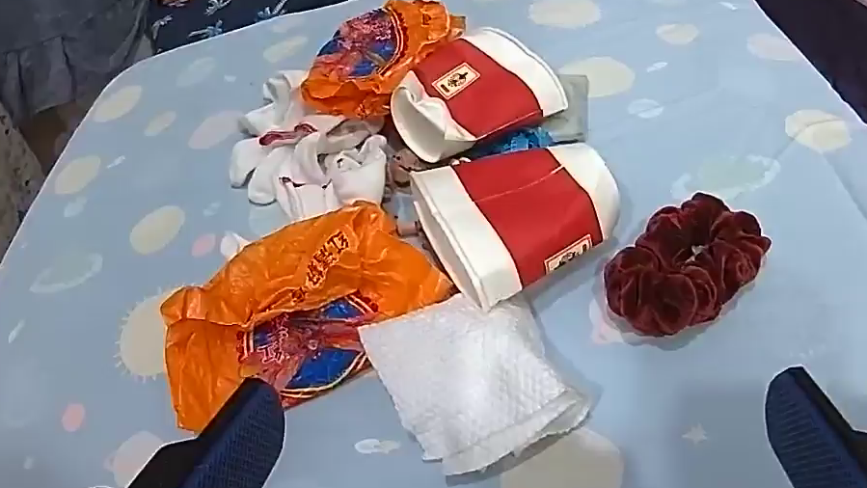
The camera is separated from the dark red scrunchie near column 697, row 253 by 28.4 centimeters.
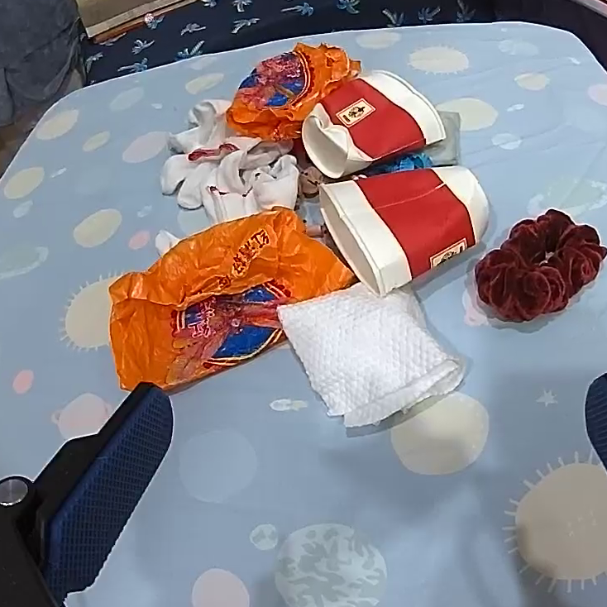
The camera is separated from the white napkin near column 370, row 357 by 25.2 centimeters.
